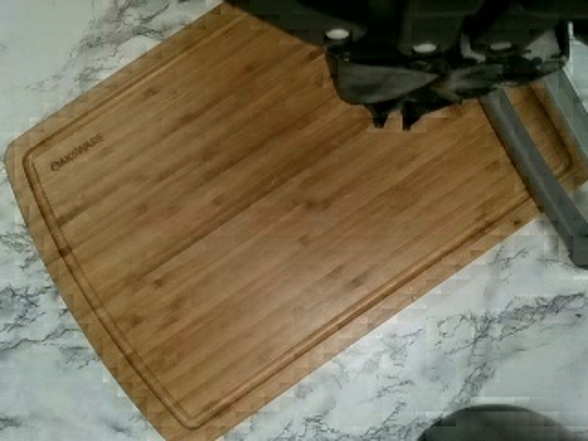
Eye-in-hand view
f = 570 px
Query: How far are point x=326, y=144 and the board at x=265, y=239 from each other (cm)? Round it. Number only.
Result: 9
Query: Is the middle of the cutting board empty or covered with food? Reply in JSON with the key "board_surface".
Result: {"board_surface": "empty"}
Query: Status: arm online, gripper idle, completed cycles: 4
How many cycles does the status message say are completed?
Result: 4 cycles
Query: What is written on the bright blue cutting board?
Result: The cutting board is brown wood, not bright blue, and the word on it looks like "Oaksware".
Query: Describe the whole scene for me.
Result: A brown wooden cutting board with a groove around its edge lies at an angle on a white and grey marble-patterned surface. A dark gripper reaches in from the top, with grey bars to the right. Part of a dark rounded object shows at the bottom right corner.
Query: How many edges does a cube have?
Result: A cube has 12 edges.
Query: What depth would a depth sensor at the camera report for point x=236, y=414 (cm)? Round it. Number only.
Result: 45
